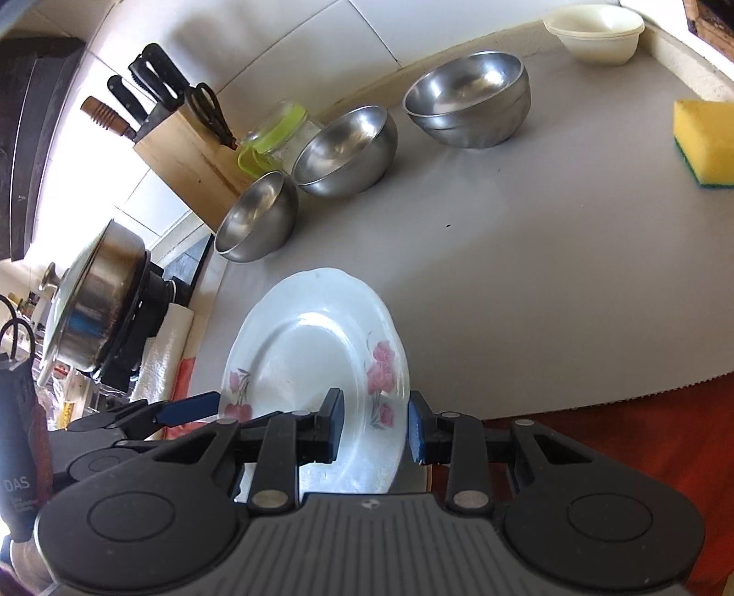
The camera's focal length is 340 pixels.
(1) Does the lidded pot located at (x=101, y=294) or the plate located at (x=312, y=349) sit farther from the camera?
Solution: The lidded pot.
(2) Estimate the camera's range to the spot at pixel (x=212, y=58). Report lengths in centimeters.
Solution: ~33.9 centimeters.
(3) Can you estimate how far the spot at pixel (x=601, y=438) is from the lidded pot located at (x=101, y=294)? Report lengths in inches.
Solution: ~22.4 inches.
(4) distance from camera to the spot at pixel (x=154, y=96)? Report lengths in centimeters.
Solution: ~31.7 centimeters.
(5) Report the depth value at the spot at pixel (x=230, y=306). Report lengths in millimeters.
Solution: ~391 millimeters.
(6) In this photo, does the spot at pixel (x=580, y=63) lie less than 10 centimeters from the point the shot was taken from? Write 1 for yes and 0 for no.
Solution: 0
